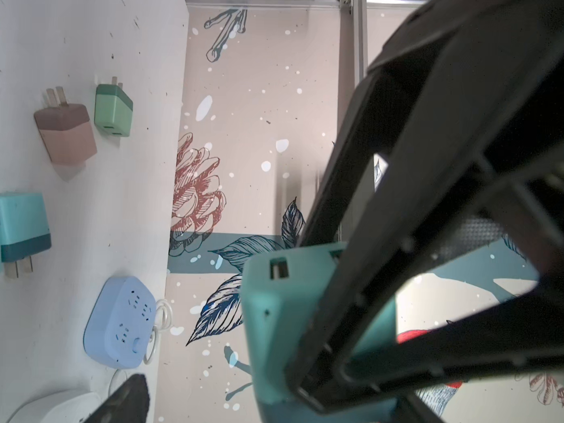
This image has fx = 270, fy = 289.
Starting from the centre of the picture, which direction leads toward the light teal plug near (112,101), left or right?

left

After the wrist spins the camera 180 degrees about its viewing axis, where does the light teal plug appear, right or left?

right

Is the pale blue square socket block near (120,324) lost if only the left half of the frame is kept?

no

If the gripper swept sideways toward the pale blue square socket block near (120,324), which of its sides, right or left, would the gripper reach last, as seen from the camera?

left

